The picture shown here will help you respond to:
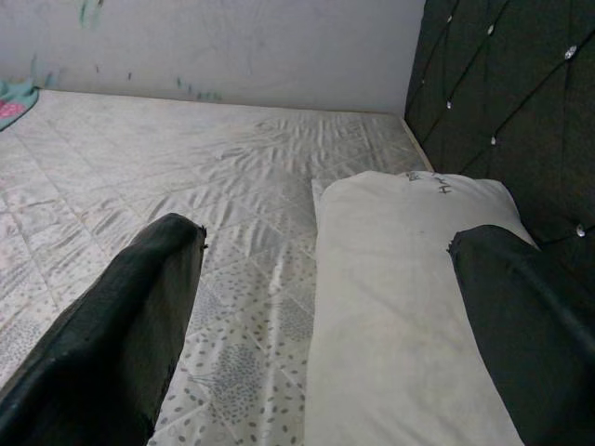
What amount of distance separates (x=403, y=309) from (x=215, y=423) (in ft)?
0.788

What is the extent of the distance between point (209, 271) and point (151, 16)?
3.474 ft

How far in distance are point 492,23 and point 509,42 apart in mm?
86

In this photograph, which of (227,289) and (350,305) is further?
(227,289)

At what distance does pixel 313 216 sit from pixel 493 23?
0.502 meters

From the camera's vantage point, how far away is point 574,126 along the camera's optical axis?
49.1cm

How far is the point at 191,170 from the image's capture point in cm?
91.2

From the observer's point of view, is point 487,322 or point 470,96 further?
point 470,96

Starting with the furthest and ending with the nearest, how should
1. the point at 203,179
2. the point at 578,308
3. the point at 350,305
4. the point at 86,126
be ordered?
1. the point at 86,126
2. the point at 203,179
3. the point at 350,305
4. the point at 578,308

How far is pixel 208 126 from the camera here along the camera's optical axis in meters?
1.159

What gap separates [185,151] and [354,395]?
81.9 cm

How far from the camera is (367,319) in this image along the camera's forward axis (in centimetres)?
39.5

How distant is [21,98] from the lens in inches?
49.83

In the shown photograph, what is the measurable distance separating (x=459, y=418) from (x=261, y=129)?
0.993 meters

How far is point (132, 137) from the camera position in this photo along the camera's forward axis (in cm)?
106.9

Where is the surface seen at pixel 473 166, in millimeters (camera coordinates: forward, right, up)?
(756, 352, 110)

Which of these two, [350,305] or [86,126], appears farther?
[86,126]

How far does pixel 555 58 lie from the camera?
0.540 metres

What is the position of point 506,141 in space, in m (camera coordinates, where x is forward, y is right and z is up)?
(0.647, 0.357, 0.137)

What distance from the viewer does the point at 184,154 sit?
985 millimetres

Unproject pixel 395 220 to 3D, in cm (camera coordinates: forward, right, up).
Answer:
(52.0, 13.4, 0.1)

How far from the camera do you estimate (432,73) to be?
1033 millimetres

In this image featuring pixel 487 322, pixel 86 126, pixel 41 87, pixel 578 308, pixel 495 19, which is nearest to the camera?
pixel 578 308
